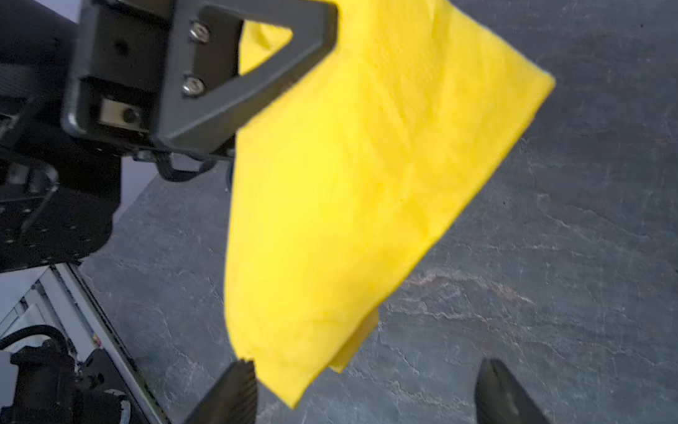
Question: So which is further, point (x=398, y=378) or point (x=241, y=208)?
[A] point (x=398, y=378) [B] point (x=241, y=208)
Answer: A

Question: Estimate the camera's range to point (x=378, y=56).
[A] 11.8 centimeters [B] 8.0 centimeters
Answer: A

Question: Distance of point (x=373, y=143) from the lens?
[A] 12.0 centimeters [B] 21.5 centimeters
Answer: A

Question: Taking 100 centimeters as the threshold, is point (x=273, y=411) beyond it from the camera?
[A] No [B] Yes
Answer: A

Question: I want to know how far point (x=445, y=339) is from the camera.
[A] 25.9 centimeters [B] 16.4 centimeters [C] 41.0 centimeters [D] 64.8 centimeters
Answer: C

